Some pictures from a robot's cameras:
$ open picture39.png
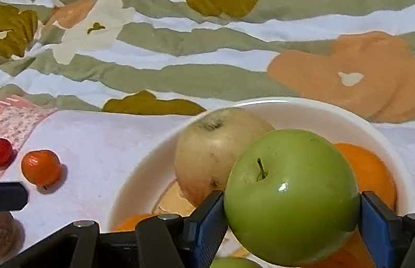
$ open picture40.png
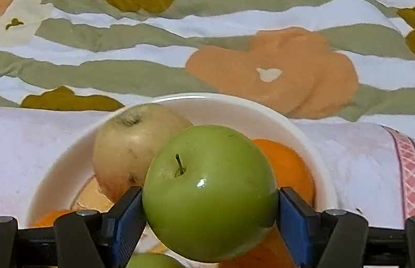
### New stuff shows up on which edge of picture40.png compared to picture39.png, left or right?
right

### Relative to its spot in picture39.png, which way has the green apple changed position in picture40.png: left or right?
left

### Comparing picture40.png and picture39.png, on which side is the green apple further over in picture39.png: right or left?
right

